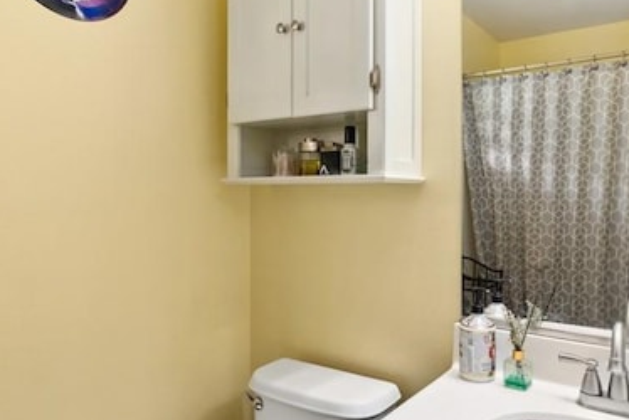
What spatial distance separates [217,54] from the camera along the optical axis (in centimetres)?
156

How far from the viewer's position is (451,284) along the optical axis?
119 centimetres

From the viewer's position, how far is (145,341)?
142cm

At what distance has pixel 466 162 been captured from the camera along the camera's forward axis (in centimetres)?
115

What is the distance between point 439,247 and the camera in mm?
1204

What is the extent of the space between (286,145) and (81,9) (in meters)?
0.63

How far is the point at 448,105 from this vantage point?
118 centimetres

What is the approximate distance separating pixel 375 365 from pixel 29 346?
0.86 m

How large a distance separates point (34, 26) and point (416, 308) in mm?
1154

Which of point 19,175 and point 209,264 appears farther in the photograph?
point 209,264

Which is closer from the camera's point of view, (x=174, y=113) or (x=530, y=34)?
(x=530, y=34)

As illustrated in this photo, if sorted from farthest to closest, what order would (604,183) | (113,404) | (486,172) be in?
(113,404) > (486,172) > (604,183)

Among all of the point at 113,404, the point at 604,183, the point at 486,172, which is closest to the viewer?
the point at 604,183

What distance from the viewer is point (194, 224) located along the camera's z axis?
4.99 feet

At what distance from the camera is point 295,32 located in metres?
1.26

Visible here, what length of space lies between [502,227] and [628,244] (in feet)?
0.94

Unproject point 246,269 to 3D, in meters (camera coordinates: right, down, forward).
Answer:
(-0.22, 0.21, 1.68)

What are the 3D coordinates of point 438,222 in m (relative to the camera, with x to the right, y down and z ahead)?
(0.33, 0.03, 1.21)

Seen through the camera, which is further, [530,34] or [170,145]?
[170,145]

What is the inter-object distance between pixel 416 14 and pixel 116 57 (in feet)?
2.62

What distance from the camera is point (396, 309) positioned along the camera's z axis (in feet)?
4.27

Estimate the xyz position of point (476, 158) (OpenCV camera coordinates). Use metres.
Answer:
(0.42, -0.13, 1.14)

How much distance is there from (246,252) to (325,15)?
0.84 meters
